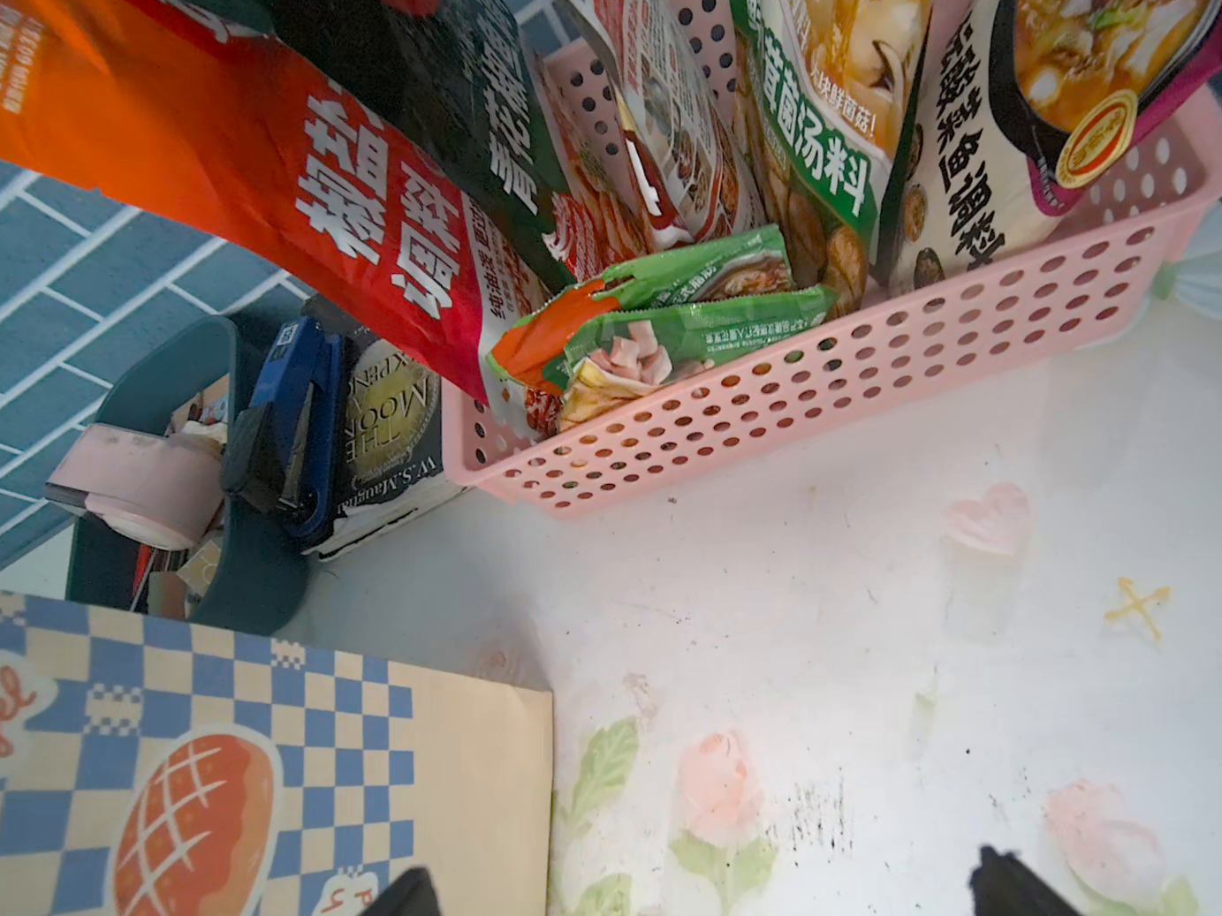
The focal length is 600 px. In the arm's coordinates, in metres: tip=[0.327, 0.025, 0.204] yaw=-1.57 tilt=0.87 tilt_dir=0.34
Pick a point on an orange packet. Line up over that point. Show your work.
Orange packet: pixel (252, 181)
Going straight down, the gripper lands at: (858, 817)
Offset right in the picture ~ -0.145 m
Offset up in the picture ~ 0.179 m
Picture right, in the arm's axes = (cos(yaw), sin(yaw)) = (cos(-1.57), sin(-1.57)) = (0.001, -1.000)
Picture up, in the arm's axes = (-sin(yaw), cos(yaw)) = (1.000, 0.001)
Move = offset right * picture right + offset up * picture up = -0.145 * (0.001, -1.000) + 0.179 * (1.000, 0.001) = (0.179, 0.145) m
Target = tip + move = (0.327, 0.025) + (0.179, 0.145) = (0.506, 0.170) m
Distance to move = sqrt(0.179**2 + 0.145**2) = 0.230 m
Lined up already (within 0.02 m)? 0.230 >= 0.02, so no
